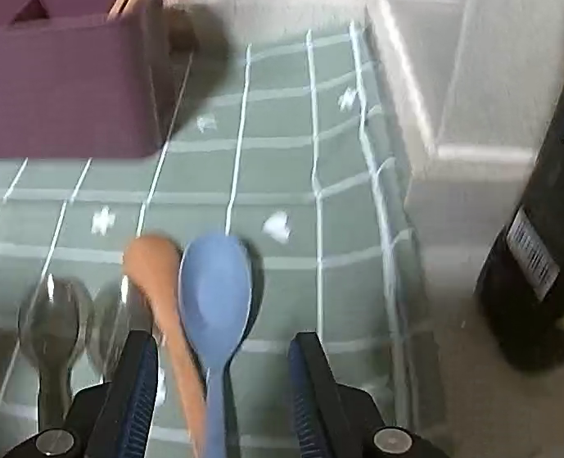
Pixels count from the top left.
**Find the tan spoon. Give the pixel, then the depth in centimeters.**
(168,307), 23.4 cm

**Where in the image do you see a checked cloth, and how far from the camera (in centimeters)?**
(305,184), 29.4 cm

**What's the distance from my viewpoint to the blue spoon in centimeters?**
23.0

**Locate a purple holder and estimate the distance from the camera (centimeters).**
(45,86), 26.7 cm

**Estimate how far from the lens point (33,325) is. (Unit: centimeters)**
23.0

